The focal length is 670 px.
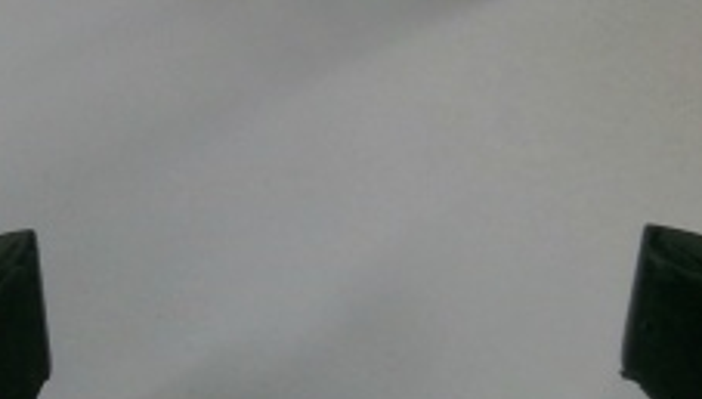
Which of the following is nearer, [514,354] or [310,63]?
[514,354]

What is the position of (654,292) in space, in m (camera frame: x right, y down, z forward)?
(0.038, 0.012, 0.090)

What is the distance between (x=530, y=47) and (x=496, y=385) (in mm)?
123

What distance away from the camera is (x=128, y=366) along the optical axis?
134mm

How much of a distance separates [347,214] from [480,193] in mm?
38

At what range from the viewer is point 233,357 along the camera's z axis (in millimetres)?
140

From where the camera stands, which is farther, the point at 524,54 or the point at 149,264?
the point at 524,54

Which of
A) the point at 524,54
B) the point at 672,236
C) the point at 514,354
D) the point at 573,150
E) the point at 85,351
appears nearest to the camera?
the point at 672,236

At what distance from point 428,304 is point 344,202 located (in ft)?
0.111

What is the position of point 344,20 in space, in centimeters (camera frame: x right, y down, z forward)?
(-0.3, -5.8, 22.1)

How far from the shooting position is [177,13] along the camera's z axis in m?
0.208

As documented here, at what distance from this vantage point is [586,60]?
0.757ft

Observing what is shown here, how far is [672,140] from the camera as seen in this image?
0.699 feet

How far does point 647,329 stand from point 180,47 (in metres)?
0.152

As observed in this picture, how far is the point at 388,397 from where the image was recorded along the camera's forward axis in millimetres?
142

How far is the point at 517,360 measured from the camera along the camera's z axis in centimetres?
15.5

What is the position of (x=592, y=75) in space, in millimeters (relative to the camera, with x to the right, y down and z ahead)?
(76, -39, 226)

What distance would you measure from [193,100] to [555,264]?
10.5cm

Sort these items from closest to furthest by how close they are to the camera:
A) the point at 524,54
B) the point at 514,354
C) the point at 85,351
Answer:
the point at 85,351 < the point at 514,354 < the point at 524,54

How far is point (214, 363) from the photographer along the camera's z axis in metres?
0.139

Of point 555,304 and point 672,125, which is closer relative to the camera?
point 555,304

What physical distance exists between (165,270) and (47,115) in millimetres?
59

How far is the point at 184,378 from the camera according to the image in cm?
13.5
